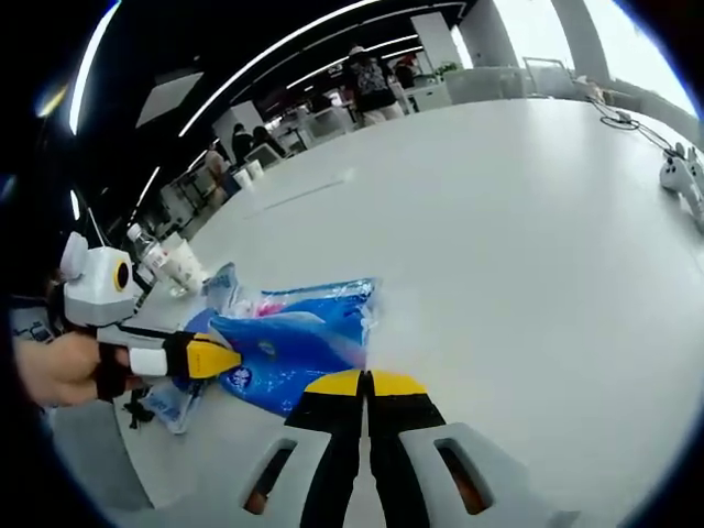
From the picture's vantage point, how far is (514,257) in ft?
0.472

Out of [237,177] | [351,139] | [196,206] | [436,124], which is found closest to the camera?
[436,124]

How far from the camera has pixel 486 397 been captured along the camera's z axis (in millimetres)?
92

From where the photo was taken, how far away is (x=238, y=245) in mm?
388

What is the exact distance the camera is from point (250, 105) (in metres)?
4.136

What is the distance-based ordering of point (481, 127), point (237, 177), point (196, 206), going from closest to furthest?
1. point (481, 127)
2. point (237, 177)
3. point (196, 206)

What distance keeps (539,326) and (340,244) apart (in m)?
0.197

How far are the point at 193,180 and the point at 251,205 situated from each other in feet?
18.119

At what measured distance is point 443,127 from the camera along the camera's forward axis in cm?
45.9

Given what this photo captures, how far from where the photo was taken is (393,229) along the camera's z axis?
22.5cm

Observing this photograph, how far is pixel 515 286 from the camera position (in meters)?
0.129

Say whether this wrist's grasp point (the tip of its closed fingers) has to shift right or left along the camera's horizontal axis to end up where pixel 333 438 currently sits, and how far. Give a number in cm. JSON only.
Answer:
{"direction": "left", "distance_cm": 2.0}

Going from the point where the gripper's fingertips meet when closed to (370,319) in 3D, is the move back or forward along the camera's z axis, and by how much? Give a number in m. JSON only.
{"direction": "forward", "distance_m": 0.029}

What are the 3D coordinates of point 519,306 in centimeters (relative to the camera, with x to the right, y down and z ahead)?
(9.6, 2.3, 11.8)

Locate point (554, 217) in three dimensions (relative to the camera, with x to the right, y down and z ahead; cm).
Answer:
(16.9, -4.5, 14.9)

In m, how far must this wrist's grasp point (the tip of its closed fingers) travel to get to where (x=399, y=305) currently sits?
0.045

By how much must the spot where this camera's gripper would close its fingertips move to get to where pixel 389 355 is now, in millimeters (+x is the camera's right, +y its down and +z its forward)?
(5, -2, 5)

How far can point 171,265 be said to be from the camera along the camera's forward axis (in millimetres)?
281

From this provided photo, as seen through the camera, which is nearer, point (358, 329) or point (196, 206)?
point (358, 329)

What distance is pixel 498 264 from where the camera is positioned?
0.480 feet

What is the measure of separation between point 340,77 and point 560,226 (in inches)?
133.20

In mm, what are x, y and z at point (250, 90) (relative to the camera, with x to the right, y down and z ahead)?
(-2617, -4131, 3741)

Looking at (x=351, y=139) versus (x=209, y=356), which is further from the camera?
(x=351, y=139)

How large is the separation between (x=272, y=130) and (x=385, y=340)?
3.850 meters

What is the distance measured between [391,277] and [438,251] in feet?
0.144

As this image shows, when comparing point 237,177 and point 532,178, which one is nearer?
point 532,178

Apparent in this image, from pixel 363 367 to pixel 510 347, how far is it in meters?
0.084
